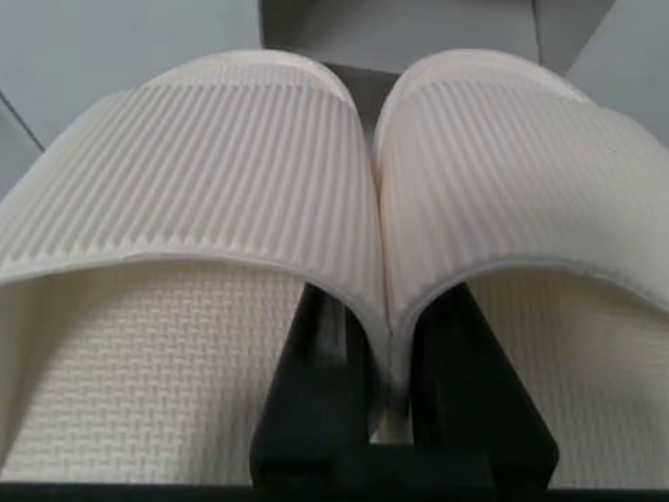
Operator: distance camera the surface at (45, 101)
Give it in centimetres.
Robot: 44.4 cm.
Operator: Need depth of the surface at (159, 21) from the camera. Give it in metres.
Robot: 0.352 m.
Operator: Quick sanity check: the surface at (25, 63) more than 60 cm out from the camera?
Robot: No.
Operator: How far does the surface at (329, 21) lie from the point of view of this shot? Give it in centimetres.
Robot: 48.0 cm.
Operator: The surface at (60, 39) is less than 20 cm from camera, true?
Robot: No.
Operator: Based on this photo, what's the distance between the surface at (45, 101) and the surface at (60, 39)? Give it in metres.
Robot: 0.090 m.
